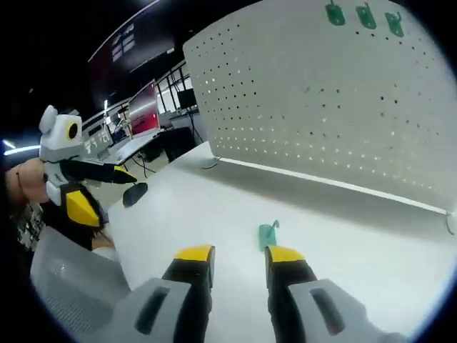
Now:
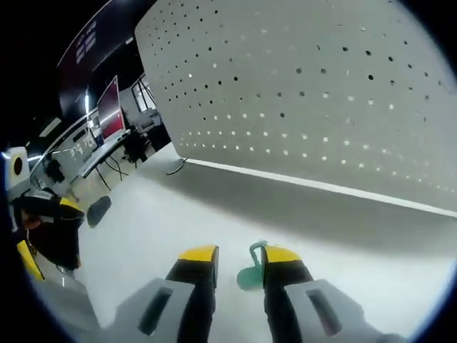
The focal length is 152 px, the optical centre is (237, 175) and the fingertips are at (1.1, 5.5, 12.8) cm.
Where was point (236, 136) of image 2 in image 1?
[265, 143]
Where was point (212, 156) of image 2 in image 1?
[242, 157]
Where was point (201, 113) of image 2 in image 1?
[238, 124]
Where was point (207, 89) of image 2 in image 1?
[246, 108]
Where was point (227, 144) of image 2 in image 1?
[257, 148]
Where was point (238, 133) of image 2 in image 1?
[266, 141]
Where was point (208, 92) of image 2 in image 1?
[246, 110]
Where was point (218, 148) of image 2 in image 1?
[249, 151]
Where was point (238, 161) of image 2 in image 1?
[263, 161]
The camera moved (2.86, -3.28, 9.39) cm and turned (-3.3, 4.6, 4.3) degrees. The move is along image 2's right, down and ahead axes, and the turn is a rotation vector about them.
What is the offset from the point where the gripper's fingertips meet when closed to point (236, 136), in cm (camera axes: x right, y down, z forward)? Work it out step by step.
Match in image 1: (265, 143)
Lens distortion: small
With the camera's turn undone = (265, 143) rotated by (3.3, -4.6, -4.3) degrees = (250, 133)
Disparity in x = 250 − 236 = 14 px
Pixels from centre = 250 − 237 = 13 px
Depth = (focal length × move right − pixels from centre × move ahead) / disparity = (152 × 2.86 − 13 × 9.39) / 14 = (434.72 − 122.07) / 14 = 312.65 / 14 = 22.3 cm
Right of the camera ≈ -0.1 cm
Down from the camera ≈ -5.9 cm
Offset = (right, down, depth) − fingertips = (-0.1, -5.9, 22.3) − (1.1, 5.5, 12.8) = (-1.2, -11.4, 9.5) cm
If I closed now, would that point be between the fingertips? no
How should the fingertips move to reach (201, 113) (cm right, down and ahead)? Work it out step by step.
Match in image 1: (238, 124)
Lens distortion: too large to triangulate
Depth ≈ 22.5 cm
Right of the camera ≈ -5.9 cm
Down from the camera ≈ -10.0 cm
Offset = (right, down, depth) − fingertips = (-5.9, -10.0, 22.5) − (1.1, 5.5, 12.8) = (-7.0, -15.5, 9.7) cm
If I closed now, would that point be between the fingertips? no
